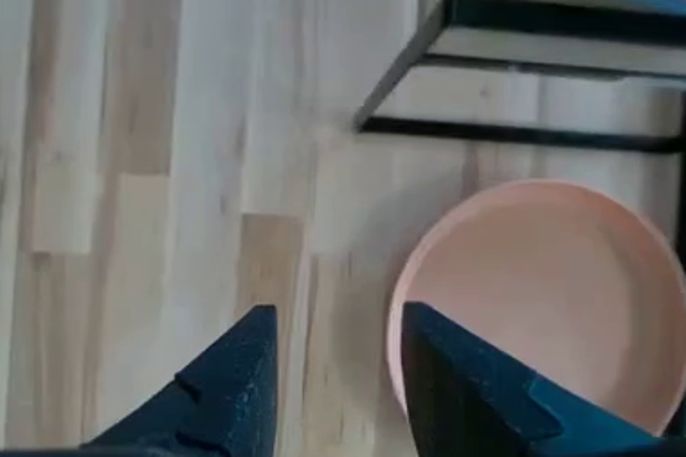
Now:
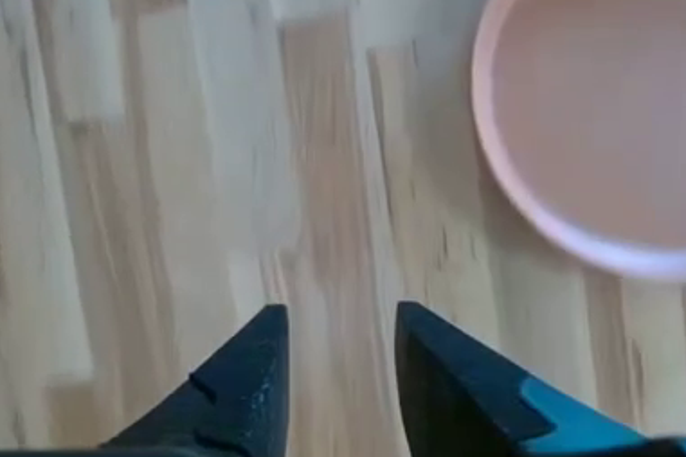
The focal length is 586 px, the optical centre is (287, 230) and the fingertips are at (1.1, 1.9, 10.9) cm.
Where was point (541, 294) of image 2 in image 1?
out of view
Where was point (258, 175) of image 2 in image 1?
[198, 335]
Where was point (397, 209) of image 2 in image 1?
[309, 387]
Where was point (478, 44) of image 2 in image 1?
[406, 267]
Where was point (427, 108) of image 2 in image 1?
[351, 310]
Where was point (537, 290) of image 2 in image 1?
out of view
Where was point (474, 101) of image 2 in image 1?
[391, 308]
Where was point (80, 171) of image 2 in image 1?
[33, 297]
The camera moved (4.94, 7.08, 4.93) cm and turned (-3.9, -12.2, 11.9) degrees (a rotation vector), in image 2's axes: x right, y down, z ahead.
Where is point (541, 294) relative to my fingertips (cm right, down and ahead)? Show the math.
Match in image 1: out of view, so can't triangulate
Depth ≈ 29.4 cm
Right of the camera = (x - centre x) · depth / focal length = (541 - 287) · 29.4 / 586 = 12.7 cm
Down from the camera = (y - centre y) · depth / focal length = (294 - 230) · 29.4 / 586 = 3.2 cm
Offset = (right, down, depth) - fingertips = (12.7, 3.2, 29.4) - (1.1, 1.9, 10.9) = (11.6, 1.3, 18.5) cm
If I closed now, would that point be between the fingertips? no
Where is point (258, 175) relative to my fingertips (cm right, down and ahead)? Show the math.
Match in image 1: (198, 335)
Lens distortion: small
Corrected for the turn = (198, 335) rotated by (3.9, 12.2, -11.9) degrees = (342, 297)
Shift in y = 297 - 175 = 122 px
Pixels from centre = 297 - 230 = 67 px
Depth = (focal length · move down - pixels from centre · move ahead) / shift = (586 · 7.08 - 67 · 4.93) / 122 = (4148.88 - 330.31) / 122 = 3818.57 / 122 = 31.3 cm
Right of the camera = (x - centre x) · depth / focal length = (258 - 287) · 31.3 / 586 = -1.5 cm
Down from the camera = (y - centre y) · depth / focal length = (175 - 230) · 31.3 / 586 = -2.9 cm
Offset = (right, down, depth) - fingertips = (-1.5, -2.9, 31.3) - (1.1, 1.9, 10.9) = (-2.6, -4.8, 20.4) cm
If I closed now, would that point be between the fingertips? no
